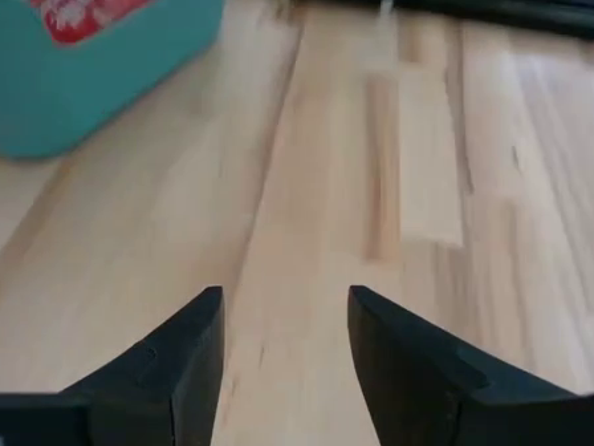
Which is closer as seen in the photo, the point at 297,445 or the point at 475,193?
the point at 297,445

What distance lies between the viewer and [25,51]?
0.677 feet

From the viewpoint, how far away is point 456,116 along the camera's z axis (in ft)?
1.20

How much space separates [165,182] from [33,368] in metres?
0.13

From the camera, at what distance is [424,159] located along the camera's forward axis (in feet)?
1.08

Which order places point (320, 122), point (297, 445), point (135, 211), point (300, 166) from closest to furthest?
point (297, 445) < point (135, 211) < point (300, 166) < point (320, 122)

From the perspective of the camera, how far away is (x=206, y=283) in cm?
23.8

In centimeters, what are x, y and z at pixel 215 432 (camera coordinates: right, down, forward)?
(-3.8, 9.6, 19.3)

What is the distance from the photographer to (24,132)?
0.24 metres

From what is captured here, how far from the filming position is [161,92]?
0.33m

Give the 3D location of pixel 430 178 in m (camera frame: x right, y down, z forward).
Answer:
(0.094, -0.032, 0.317)

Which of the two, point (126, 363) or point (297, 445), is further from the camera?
point (297, 445)

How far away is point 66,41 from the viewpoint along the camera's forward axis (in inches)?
8.96

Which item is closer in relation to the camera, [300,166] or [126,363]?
[126,363]

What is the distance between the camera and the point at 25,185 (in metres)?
0.26

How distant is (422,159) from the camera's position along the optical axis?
32.8cm

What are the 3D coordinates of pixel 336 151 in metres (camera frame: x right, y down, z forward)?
(0.028, -0.052, 0.319)

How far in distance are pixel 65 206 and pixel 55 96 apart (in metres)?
0.07

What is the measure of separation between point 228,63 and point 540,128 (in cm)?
26.5

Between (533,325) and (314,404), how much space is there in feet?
0.45

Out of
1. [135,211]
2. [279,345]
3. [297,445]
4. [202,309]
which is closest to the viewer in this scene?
[202,309]

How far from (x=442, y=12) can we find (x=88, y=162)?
0.39 meters

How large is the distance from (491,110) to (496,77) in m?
0.05
